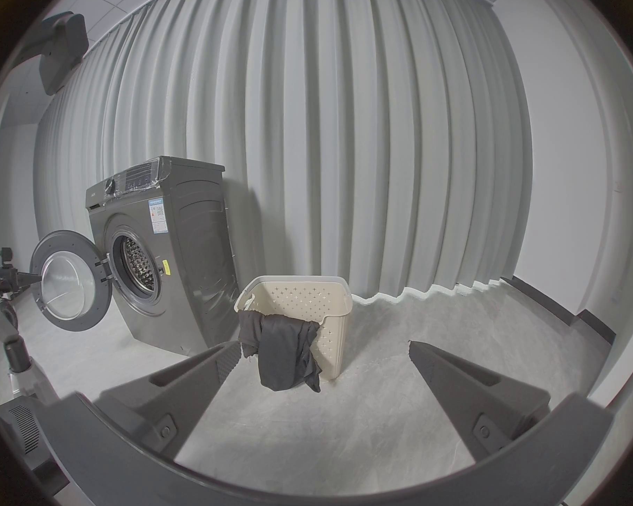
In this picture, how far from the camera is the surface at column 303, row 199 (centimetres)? 96.2 centimetres.
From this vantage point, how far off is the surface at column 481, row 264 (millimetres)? 1115 millimetres.
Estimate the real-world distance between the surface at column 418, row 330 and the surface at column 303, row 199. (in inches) 37.5 inches.
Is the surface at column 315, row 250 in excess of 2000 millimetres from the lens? No.
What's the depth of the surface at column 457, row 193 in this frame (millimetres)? 941 millimetres.
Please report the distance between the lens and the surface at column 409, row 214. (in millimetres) 967 millimetres.
